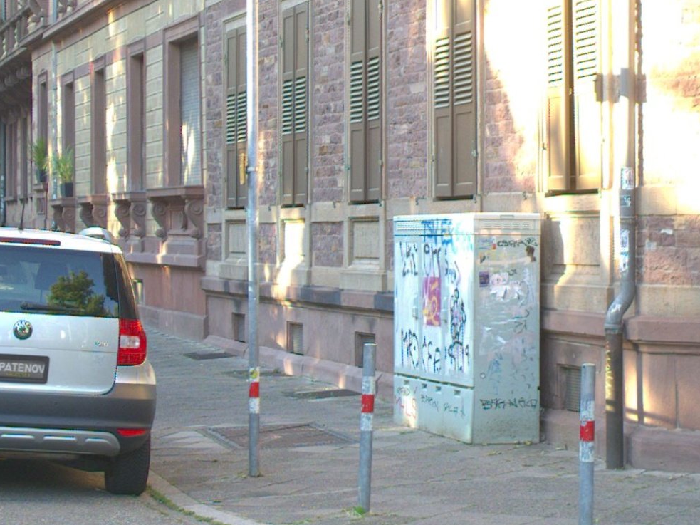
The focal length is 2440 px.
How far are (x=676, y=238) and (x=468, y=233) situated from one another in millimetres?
2489

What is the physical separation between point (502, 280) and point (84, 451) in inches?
148

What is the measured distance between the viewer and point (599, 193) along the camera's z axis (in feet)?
54.9

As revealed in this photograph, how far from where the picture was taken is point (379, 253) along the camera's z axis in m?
22.5

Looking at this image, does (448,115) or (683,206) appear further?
(448,115)

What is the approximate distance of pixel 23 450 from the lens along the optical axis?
14562mm

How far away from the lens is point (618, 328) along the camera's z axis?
16147 mm

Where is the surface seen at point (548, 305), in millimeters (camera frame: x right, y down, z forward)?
(1392, 296, 17109)

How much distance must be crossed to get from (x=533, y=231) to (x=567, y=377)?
3.48 ft

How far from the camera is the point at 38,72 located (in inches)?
2025

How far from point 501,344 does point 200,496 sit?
2.79 meters

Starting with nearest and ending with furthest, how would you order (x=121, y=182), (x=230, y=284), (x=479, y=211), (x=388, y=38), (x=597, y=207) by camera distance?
(x=597, y=207), (x=479, y=211), (x=388, y=38), (x=230, y=284), (x=121, y=182)

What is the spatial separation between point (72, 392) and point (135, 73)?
21.6 metres

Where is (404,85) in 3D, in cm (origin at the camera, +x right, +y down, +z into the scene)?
(48, -155, 2150)

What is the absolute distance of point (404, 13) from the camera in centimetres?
2149

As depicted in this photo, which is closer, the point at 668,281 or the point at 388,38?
the point at 668,281

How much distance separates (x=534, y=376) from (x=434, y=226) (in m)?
1.86

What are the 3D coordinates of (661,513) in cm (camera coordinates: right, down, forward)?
(173, 139, 1365)

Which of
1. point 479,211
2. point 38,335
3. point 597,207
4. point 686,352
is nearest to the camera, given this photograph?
point 38,335

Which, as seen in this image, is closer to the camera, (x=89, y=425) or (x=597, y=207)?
(x=89, y=425)

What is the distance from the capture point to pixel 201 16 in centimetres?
3084

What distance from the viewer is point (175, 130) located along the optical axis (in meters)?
32.7

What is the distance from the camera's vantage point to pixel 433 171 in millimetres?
20722
